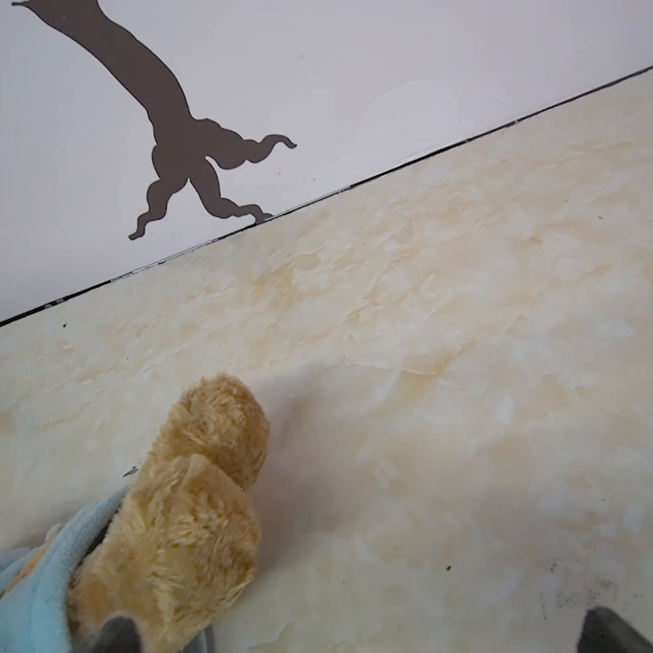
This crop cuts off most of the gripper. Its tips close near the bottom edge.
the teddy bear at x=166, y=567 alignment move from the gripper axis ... 0.07 metres to the left / 0.06 metres down
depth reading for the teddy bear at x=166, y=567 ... 0.18 metres
